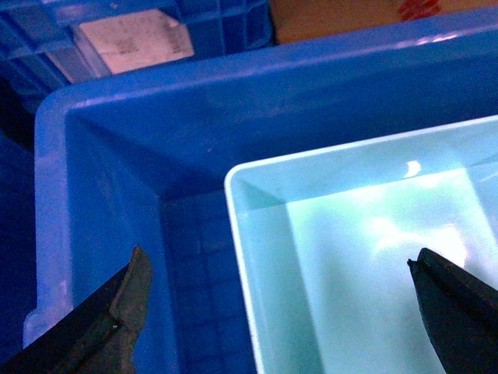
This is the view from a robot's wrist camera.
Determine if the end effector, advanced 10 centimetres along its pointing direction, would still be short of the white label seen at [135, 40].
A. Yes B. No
A. Yes

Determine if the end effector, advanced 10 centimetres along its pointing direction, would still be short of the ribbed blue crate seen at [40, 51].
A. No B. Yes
B. Yes

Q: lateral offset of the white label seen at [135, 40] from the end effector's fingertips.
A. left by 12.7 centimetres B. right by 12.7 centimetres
A. left by 12.7 centimetres

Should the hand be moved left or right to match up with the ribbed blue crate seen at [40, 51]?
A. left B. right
A. left

